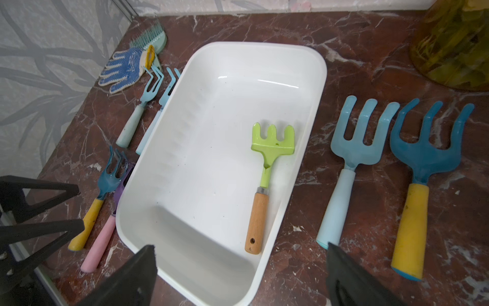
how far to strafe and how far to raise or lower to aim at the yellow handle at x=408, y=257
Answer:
189 mm right, 95 mm down
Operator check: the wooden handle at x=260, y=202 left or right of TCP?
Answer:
Right
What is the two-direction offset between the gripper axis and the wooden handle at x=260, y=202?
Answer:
31 mm right, 87 mm down
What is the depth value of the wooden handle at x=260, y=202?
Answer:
Approx. 257 mm
